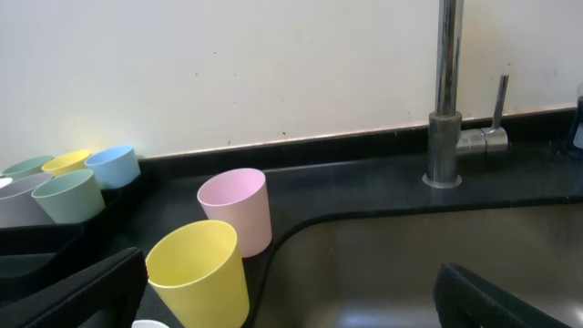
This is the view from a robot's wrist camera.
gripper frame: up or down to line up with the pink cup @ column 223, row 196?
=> Down.
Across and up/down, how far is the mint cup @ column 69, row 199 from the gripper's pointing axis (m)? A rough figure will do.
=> 0.30 metres left; 0.15 metres down.
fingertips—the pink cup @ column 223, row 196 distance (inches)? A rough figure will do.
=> Around 11 inches.
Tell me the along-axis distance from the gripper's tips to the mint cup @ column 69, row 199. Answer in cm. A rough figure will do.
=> Around 25 centimetres.
